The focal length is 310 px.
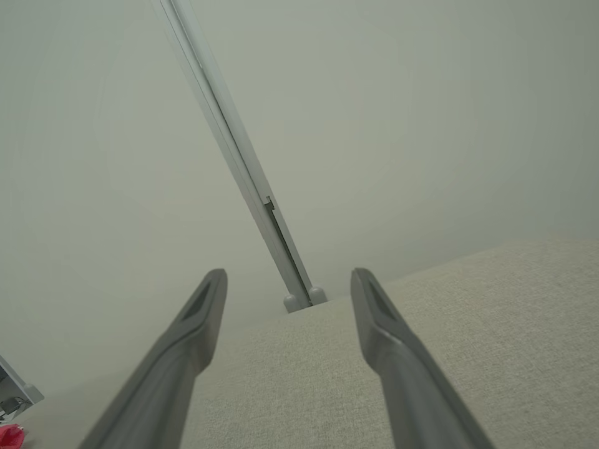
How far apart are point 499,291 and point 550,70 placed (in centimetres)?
53.4

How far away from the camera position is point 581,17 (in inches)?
23.14

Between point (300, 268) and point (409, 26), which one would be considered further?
point (300, 268)

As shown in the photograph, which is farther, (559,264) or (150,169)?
(150,169)

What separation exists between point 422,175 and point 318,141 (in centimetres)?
23.5

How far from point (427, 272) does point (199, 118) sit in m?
0.55

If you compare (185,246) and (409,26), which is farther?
(185,246)

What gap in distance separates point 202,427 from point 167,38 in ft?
2.27

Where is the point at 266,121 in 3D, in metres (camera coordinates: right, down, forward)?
(-0.071, -0.218, 0.671)

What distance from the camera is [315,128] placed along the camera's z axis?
2.197 feet

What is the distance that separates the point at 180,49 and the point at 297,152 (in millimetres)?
312

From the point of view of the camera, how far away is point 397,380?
0.07m

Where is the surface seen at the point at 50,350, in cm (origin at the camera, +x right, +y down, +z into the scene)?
(-76.6, 38.7, 86.7)

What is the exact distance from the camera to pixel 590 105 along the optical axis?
628 millimetres

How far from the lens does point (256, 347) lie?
40.1 centimetres

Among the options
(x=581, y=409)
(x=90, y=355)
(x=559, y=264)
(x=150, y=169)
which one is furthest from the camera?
(x=90, y=355)

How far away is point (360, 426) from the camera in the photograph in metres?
0.23

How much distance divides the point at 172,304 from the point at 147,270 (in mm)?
112

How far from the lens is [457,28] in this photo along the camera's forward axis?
606 millimetres

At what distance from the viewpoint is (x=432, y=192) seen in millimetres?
695

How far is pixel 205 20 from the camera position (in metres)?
0.62

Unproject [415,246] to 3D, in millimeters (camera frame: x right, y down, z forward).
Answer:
(272, 52, 733)

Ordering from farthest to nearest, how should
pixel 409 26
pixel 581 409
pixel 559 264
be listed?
pixel 409 26, pixel 559 264, pixel 581 409
